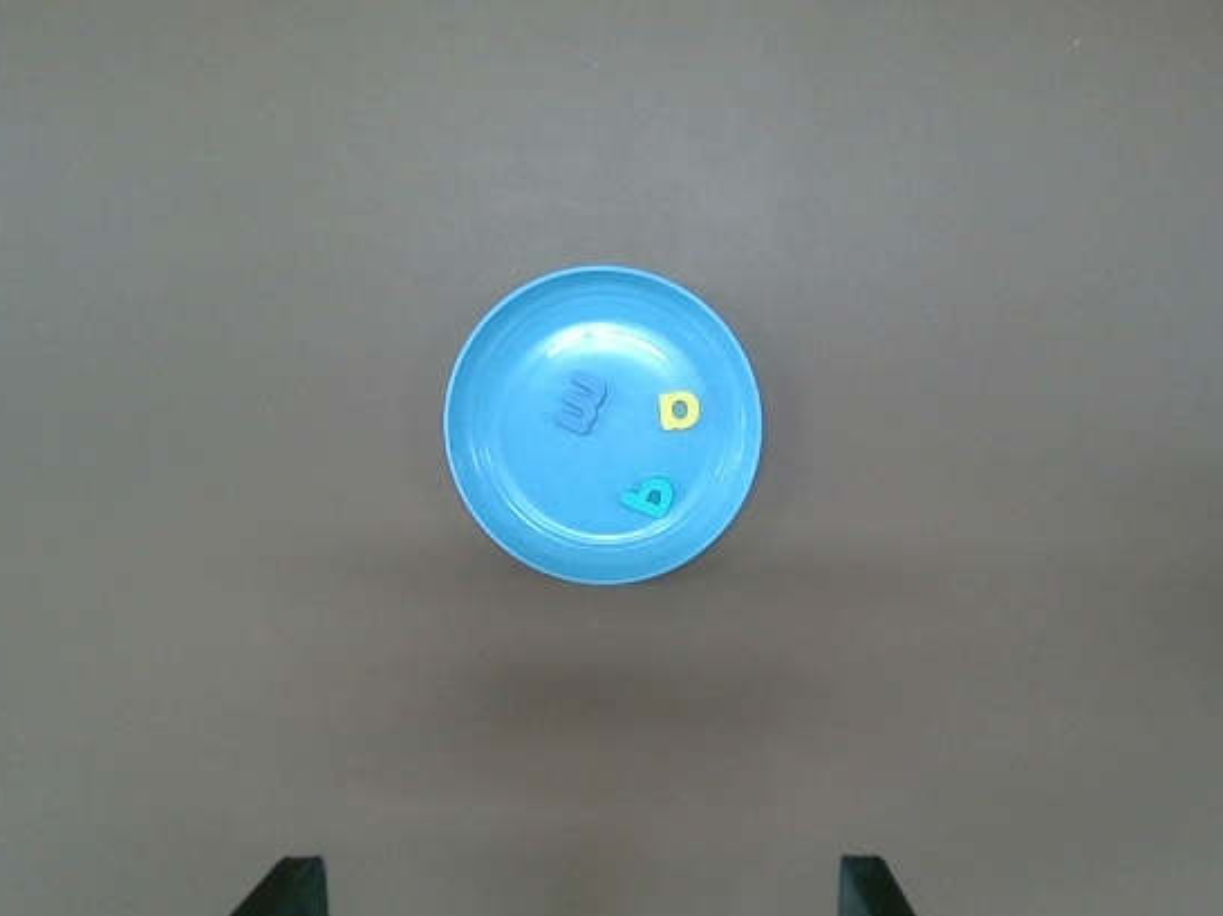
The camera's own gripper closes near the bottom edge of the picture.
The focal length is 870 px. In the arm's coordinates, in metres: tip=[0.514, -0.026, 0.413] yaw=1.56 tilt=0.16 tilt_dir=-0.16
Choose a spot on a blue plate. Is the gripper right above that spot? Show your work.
Blue plate: at (601, 404)
Where the gripper would land: (639, 487)
Error right in the image ≈ -0.023 m
Error up in the image ≈ 0.054 m
Image right, in the arm's axes = (cos(yaw), sin(yaw)) = (cos(1.56), sin(1.56)) = (0.011, 1.000)
Image up, in the arm's axes = (-sin(yaw), cos(yaw)) = (-1.000, 0.011)
Move = error right × image right + error up × image up = -0.023 × (0.011, 1.000) + 0.054 × (-1.000, 0.011) = (-0.054, -0.022) m
Goal = tip + move = (0.514, -0.026) + (-0.054, -0.022) = (0.460, -0.048) m
Length of the move = √((-0.054)² + (-0.022)²) = 0.058 m
Lined up (within 0.02 m)? 0.058 ≥ 0.02, so no
